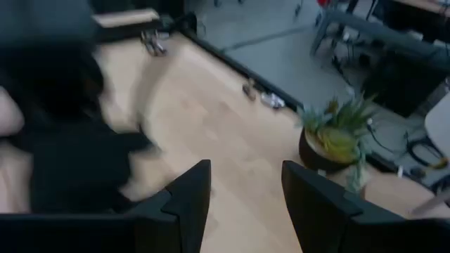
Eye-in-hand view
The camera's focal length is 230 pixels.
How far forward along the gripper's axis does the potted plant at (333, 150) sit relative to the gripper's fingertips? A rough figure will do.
about 21 centimetres
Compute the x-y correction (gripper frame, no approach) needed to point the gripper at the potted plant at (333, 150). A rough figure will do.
right by 15 centimetres, then down by 10 centimetres
